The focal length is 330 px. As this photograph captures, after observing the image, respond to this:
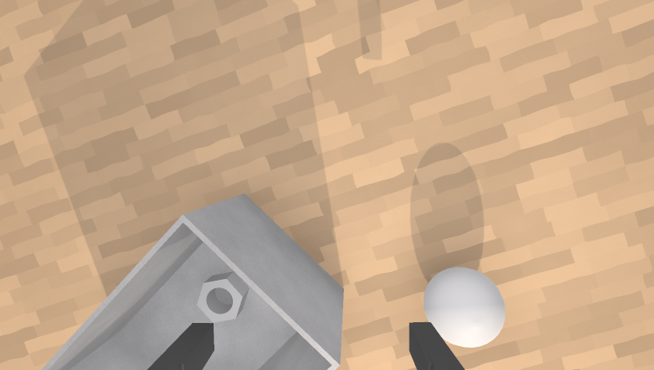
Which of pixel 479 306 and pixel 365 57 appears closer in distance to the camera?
pixel 479 306

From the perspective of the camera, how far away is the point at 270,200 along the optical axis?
0.214 meters

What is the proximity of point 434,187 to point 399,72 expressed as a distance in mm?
73

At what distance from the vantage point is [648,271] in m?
0.201

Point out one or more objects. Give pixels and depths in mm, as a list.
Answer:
- nut [215, 304]: 212 mm
- bin [177, 286]: 220 mm
- ball [464, 307]: 170 mm

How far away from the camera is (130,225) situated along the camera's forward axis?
22.2cm

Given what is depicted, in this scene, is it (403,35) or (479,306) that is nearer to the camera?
(479,306)

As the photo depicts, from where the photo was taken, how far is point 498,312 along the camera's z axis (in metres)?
0.171

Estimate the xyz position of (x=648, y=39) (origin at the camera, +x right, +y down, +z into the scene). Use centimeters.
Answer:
(18.4, -8.3, 19.1)

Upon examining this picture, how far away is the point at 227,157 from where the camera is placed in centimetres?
21.4

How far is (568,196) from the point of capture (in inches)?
7.91

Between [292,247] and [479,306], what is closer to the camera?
[479,306]

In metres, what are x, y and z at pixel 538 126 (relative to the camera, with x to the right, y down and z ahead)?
(0.126, -0.035, 0.199)

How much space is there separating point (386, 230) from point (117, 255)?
0.592ft

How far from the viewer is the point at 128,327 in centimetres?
22.5

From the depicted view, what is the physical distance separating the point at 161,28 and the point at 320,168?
13.4 centimetres

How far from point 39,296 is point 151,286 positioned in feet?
0.359

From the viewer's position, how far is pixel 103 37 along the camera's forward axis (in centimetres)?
21.3
